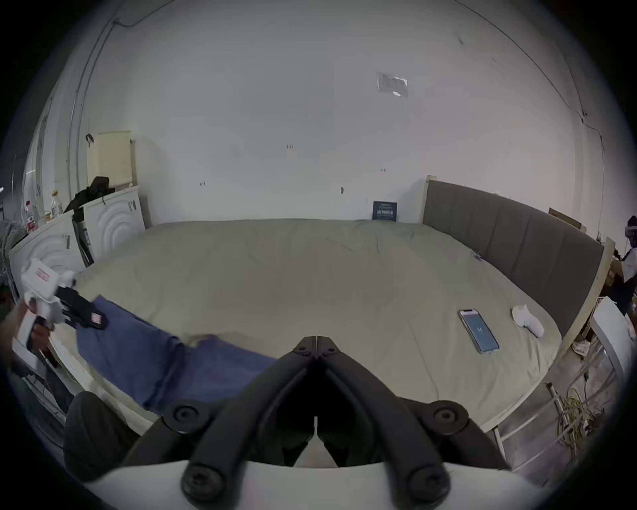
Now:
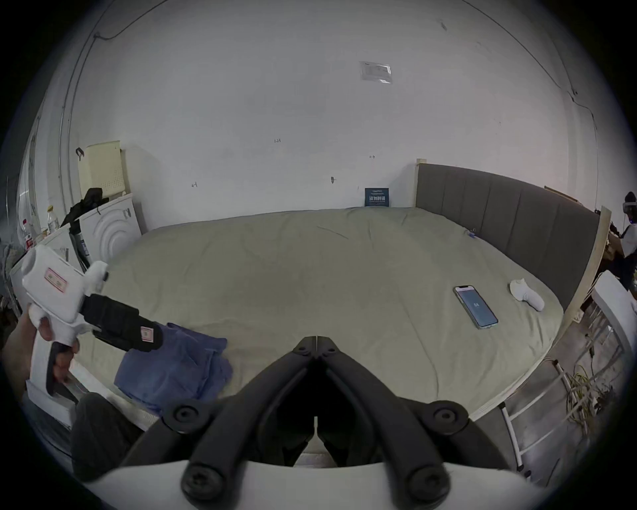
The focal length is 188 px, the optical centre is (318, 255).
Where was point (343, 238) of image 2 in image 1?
[351, 251]
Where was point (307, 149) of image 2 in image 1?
[319, 157]
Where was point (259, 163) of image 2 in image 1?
[270, 168]
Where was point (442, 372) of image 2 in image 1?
[443, 393]
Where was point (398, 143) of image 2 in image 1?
[410, 158]
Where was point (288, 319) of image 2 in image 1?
[293, 332]
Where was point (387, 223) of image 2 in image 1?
[394, 239]
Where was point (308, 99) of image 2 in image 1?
[324, 107]
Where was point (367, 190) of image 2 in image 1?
[376, 203]
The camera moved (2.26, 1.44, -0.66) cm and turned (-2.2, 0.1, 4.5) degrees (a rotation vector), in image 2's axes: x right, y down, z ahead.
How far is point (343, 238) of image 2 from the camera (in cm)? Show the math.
In image 1: (351, 251)
Lens distortion: small
Without the rotation = (351, 251) rotated by (2.2, -0.1, -4.5) degrees = (350, 241)
Disparity in x = 350 - 343 = 7 px, too small to triangulate
Depth by eye ~ 69.8 cm
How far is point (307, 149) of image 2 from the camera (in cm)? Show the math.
In image 1: (319, 157)
Lens distortion: too large to triangulate
Depth by eye ~ 105.8 cm
